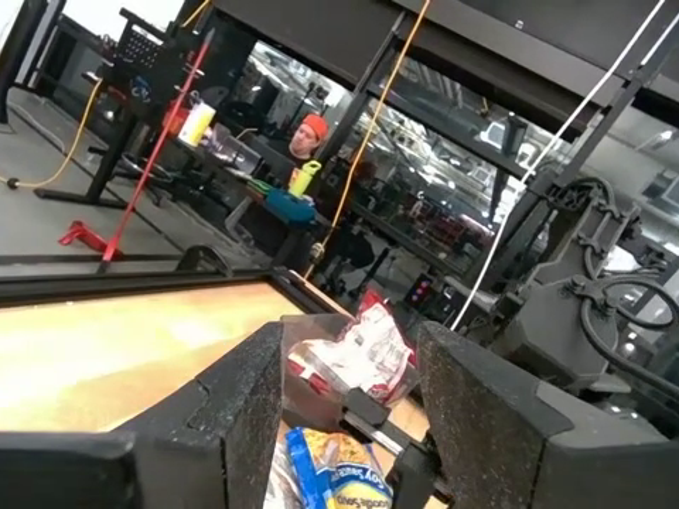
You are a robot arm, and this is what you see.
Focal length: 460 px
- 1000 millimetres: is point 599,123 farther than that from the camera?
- yes
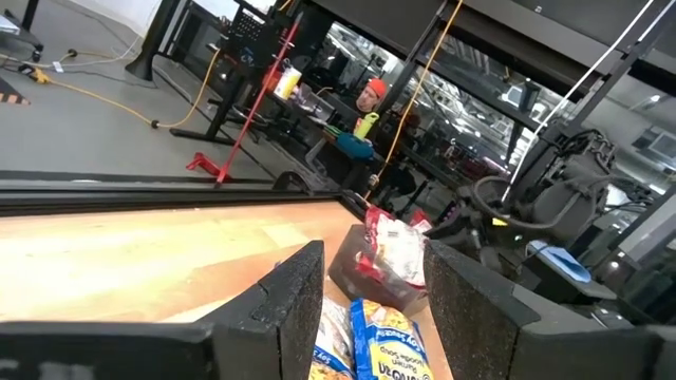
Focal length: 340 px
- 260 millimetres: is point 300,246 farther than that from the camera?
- yes
